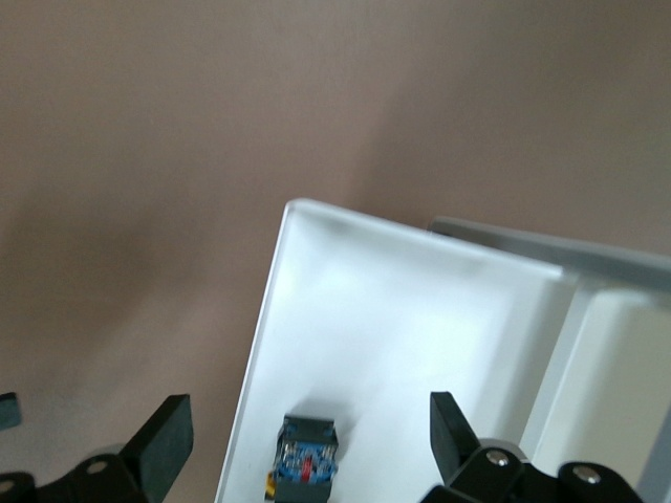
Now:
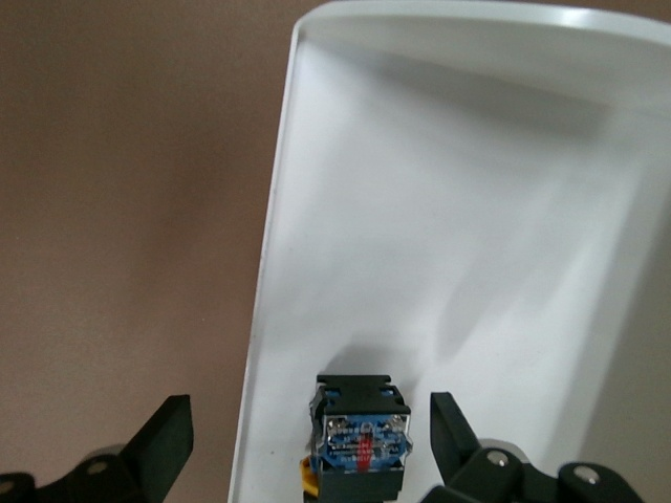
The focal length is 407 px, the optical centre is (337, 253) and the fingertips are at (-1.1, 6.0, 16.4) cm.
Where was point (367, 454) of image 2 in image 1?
[308, 470]
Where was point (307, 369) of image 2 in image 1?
[278, 410]
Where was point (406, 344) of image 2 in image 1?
[346, 400]
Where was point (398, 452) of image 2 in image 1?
[329, 471]
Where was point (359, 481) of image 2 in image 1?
[301, 489]
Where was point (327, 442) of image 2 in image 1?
[283, 459]
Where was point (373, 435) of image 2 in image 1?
[313, 457]
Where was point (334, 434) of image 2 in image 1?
[287, 454]
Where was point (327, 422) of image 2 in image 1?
[284, 445]
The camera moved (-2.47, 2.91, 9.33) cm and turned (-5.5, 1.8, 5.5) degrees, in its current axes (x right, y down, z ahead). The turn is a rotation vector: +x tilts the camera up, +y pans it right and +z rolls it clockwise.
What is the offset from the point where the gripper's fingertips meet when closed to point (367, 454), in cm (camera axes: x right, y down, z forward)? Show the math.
Same point in image 1: (308, 470)
Lens distortion: small
Corrected for the turn = (308, 470) rotated by (5.5, -1.8, -5.5) degrees = (315, 425)
Disparity in x = 315 − 367 = -52 px
Pixels from centre = 315 − 337 = -22 px
Depth = (focal length × move right − pixels from centre × move ahead) ÷ disparity = (407 × (-2.47) − (-22) × 9.33) ÷ (-52) = (-1005.29 − (-205.26)) ÷ (-52) = -800.03 ÷ (-52) = 15.4 cm
Right of the camera = (x − centre x) × depth ÷ focal length = (367 − 337) × 15.4 ÷ 407 = 1.1 cm
Down from the camera = (y − centre y) × depth ÷ focal length = (454 − 253) × 15.4 ÷ 407 = 7.6 cm
From the fingertips = (right, down, depth) − fingertips = (1.1, 7.6, 15.4) − (-1.1, 6.0, 16.4) = (2.2, 1.6, -1.0) cm
Is that point where the fingertips would close? maybe
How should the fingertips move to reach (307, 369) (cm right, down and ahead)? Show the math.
Same point in image 1: (278, 410)
Lens distortion: small
Corrected for the turn = (278, 410) rotated by (5.5, -1.8, -5.5) degrees = (280, 373)
Disparity in x = 280 − 307 = -27 px
Pixels from centre = 280 − 337 = -57 px
Depth = (focal length × move right − pixels from centre × move ahead) ÷ disparity = (407 × (-2.47) − (-57) × 9.33) ÷ (-27) = (-1005.29 − (-531.81)) ÷ (-27) = -473.48 ÷ (-27) = 17.5 cm
Right of the camera = (x − centre x) × depth ÷ focal length = (307 − 337) × 17.5 ÷ 407 = -1.3 cm
Down from the camera = (y − centre y) × depth ÷ focal length = (369 − 253) × 17.5 ÷ 407 = 5.0 cm
From the fingertips = (right, down, depth) − fingertips = (-1.3, 5.0, 17.5) − (-1.1, 6.0, 16.4) = (-0.2, -1.0, 1.1) cm
Is that point where the fingertips would close? maybe
